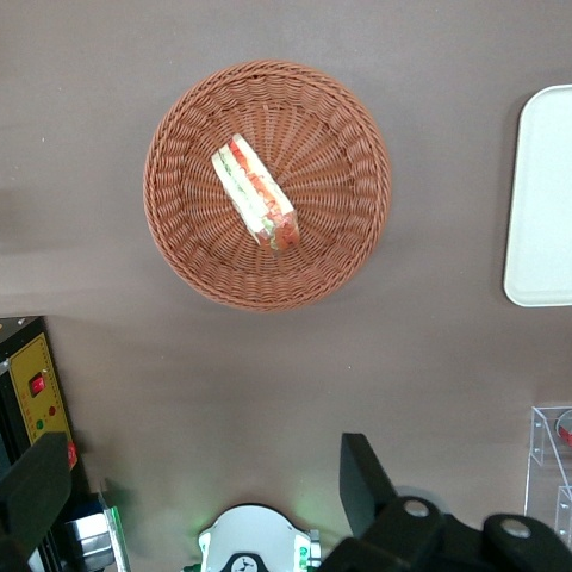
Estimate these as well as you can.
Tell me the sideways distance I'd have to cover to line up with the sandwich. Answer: right by 2.9 cm
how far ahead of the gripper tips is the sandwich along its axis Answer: about 37.5 cm
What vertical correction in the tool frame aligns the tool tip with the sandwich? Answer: up by 10.5 cm
